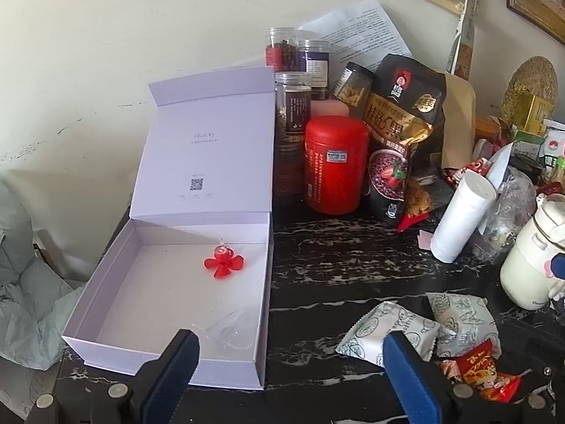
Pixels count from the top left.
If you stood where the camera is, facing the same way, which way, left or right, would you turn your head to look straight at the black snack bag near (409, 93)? right
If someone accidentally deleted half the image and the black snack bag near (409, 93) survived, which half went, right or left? left
